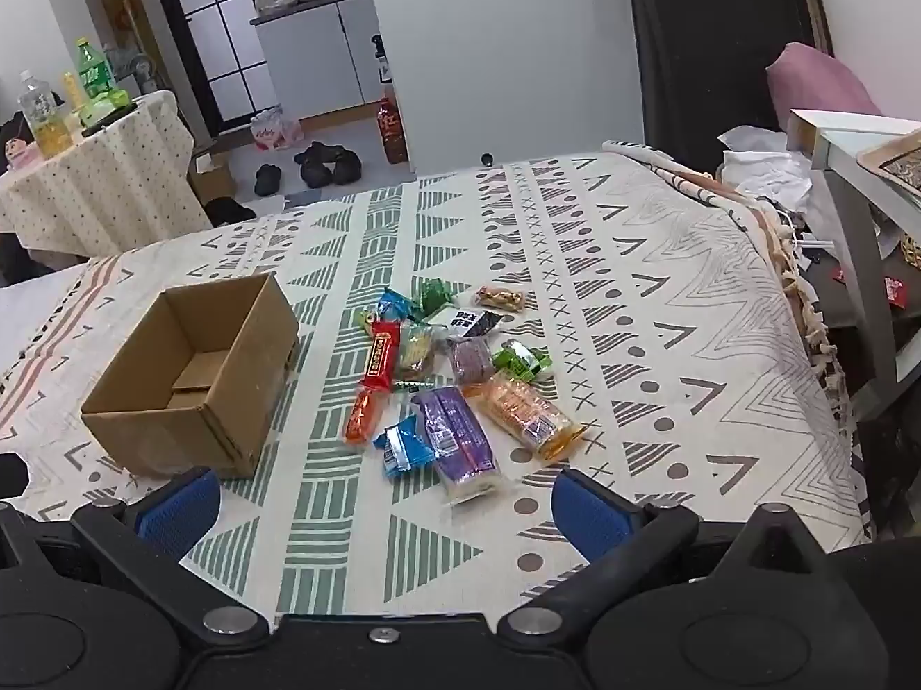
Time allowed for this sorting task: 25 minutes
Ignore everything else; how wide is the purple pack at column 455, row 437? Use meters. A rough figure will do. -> 0.04
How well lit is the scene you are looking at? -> The room is evenly lit, bright enough for you to make out the objects clearly.
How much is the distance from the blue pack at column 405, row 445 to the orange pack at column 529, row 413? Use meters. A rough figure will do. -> 0.10
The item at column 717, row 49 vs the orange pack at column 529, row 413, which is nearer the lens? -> orange pack
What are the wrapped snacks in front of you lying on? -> The wrapped snacks are lying on a patterned cloth.
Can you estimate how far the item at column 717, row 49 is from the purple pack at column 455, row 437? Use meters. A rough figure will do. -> 0.76
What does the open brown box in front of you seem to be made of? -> Cardboard
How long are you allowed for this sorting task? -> 25 minutes
